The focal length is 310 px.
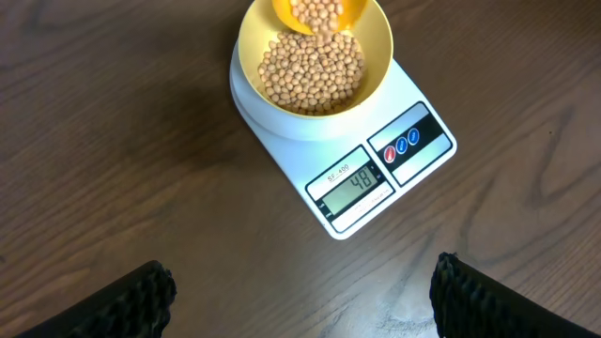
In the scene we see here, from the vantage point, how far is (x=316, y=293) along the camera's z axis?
0.286 metres

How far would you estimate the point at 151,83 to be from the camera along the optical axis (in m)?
0.316

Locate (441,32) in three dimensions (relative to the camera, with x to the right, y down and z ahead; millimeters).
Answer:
(150, -148, 327)

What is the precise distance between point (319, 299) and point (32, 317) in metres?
0.266

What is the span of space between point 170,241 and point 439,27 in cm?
35.6

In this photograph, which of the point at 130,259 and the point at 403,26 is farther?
the point at 403,26

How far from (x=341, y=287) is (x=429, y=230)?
10.2 centimetres

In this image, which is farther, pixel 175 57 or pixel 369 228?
pixel 175 57

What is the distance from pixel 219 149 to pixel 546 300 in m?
0.348

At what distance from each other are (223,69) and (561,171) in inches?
14.23

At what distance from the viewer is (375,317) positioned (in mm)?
283

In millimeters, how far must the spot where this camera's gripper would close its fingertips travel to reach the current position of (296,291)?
207

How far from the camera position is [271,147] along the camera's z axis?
0.929ft

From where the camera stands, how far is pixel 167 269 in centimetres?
28.7

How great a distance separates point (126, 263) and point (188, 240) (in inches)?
2.44

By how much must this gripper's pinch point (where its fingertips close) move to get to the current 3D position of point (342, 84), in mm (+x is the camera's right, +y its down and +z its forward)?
(35, -107, 167)

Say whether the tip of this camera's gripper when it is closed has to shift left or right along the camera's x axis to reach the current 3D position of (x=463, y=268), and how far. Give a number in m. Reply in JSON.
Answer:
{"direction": "right", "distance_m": 0.045}

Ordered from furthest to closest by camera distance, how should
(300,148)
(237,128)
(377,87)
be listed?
(237,128) → (300,148) → (377,87)

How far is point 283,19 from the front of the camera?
24.4 cm

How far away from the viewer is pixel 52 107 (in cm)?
31.1

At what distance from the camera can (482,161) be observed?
307 mm

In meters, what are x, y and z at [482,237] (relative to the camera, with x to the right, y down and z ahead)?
(0.175, 0.066, 0.296)

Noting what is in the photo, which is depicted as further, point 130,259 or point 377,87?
point 130,259

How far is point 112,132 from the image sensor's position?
307mm

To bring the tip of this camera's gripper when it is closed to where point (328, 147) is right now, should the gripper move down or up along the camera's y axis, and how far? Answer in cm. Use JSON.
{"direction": "up", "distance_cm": 5.4}

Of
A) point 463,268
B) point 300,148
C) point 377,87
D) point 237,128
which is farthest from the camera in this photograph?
point 237,128

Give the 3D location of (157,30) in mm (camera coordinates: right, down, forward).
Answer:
(-156, -149, 325)
